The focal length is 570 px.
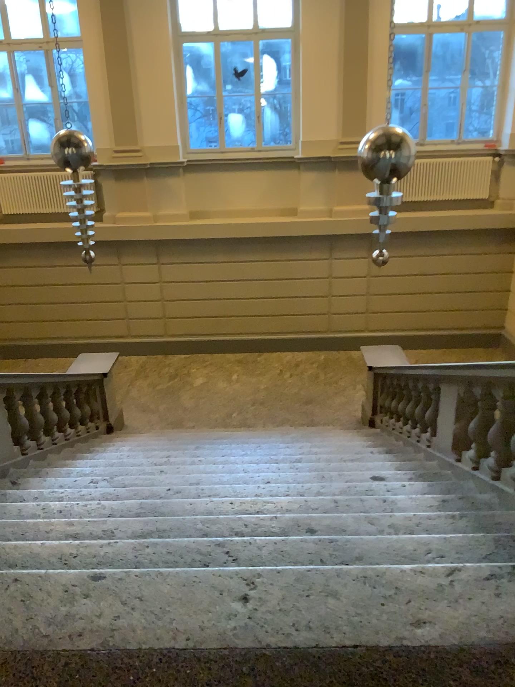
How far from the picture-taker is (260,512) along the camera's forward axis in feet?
9.65

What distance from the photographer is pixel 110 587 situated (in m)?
2.02

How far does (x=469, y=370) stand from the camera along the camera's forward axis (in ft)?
11.4

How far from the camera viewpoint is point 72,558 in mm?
2285

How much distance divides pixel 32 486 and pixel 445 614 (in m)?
2.75

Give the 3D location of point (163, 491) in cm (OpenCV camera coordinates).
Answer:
(-57, 95, 348)

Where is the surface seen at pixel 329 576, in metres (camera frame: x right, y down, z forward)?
(0.27, 0.87, 2.06)

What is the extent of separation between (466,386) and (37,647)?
293 centimetres

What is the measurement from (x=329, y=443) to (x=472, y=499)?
2050mm

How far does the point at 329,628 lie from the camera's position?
1.82 meters

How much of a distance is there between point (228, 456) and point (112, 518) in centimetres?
189

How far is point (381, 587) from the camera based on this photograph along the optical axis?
198cm

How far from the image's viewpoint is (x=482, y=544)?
2328 millimetres

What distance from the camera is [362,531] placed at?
2.54 m

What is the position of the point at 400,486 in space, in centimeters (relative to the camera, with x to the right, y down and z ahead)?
(86, 90, 340)

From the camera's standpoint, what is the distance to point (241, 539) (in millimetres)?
2498
